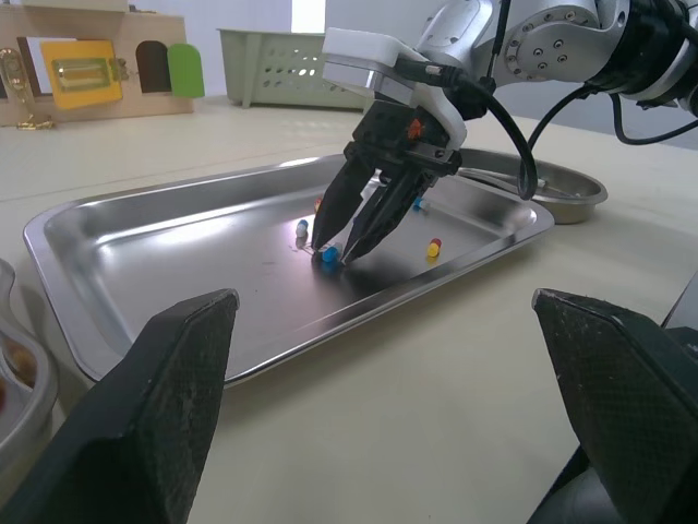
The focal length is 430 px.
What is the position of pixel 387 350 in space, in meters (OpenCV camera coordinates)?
(0.015, 0.042, 0.201)

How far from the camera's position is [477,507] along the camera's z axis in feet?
0.45

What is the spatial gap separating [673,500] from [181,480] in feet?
0.24

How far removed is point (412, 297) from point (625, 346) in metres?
0.15

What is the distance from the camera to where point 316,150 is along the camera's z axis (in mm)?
510

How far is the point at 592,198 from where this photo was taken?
1.170 ft

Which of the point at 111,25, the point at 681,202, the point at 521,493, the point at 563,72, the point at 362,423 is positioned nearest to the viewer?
the point at 521,493

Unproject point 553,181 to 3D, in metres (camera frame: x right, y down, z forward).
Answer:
(0.203, -0.083, 0.441)

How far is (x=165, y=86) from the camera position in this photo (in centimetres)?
62.4

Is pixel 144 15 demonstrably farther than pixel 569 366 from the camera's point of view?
Yes

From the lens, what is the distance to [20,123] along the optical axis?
0.52 meters

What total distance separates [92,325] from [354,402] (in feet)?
0.36

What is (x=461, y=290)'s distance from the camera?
251mm

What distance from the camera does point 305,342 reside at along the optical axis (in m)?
0.18

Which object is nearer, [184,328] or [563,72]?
[184,328]

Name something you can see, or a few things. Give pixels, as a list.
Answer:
- dish (567, 195)

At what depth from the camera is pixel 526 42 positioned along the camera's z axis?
0.889ft

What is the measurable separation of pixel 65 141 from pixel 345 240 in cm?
39.8
